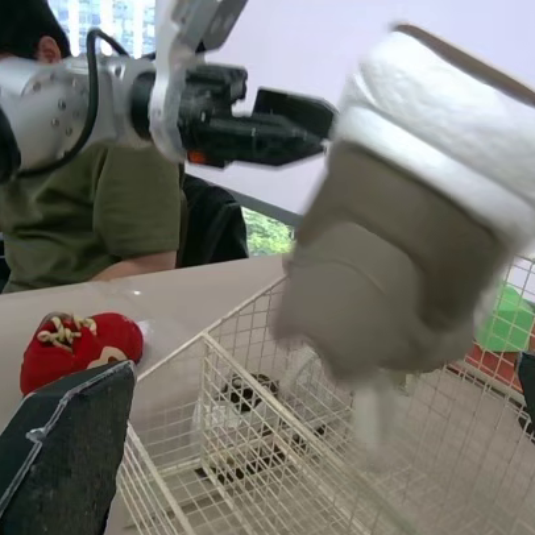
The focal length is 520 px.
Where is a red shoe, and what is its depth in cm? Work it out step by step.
Location: (69, 343)
Edges: (24, 358), (137, 326)
Size in pixels = √((137 − 24)² + (358 − 326)²) = 117 px
Real size ≈ 10.6 cm
Distance = focal length × real size / size in pixels = 520 × 10.6 / 117 = 47.1 cm
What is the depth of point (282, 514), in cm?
35.7
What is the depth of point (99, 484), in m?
0.083
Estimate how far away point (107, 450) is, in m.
0.087
